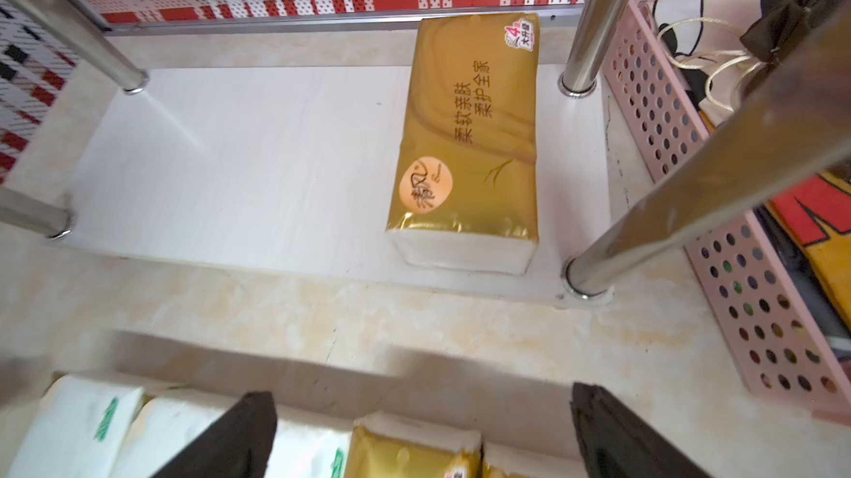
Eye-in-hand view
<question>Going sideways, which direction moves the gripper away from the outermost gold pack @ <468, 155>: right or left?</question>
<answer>Left</answer>
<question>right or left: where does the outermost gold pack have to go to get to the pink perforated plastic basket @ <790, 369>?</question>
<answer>Right</answer>
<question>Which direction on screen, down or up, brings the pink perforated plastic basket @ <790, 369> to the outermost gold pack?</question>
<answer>Up</answer>
